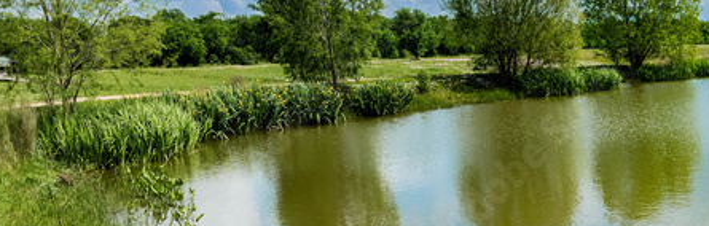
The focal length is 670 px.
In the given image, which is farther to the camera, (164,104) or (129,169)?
(164,104)

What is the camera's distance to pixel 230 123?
19085 millimetres

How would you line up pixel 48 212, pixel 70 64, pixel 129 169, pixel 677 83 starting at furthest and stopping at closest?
pixel 677 83 → pixel 70 64 → pixel 129 169 → pixel 48 212

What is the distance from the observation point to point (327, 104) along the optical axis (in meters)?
21.4

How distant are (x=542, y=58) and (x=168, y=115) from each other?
1794 cm

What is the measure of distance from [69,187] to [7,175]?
1.43 meters

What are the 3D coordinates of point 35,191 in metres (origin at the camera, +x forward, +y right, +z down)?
(10.71, -4.77, 1.21)

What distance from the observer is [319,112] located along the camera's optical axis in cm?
2120

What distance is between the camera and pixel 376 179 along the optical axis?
40.7 ft

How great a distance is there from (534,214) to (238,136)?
440 inches

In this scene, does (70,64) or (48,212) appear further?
(70,64)

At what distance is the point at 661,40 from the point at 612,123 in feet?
59.6

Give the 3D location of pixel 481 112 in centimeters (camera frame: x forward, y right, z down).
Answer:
(2315, 455, -2)

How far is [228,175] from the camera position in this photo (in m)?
13.3

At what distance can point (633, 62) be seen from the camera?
35144 millimetres

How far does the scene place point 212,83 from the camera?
29303 mm

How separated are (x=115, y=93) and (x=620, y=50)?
25.1m

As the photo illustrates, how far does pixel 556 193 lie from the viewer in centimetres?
1049

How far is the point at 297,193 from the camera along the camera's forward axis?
1150cm

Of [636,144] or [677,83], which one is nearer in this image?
[636,144]

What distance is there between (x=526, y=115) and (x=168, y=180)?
47.4 feet

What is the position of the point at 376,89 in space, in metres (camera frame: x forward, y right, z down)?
(23.20, 0.85, -0.79)

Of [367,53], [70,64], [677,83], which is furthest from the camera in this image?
[677,83]
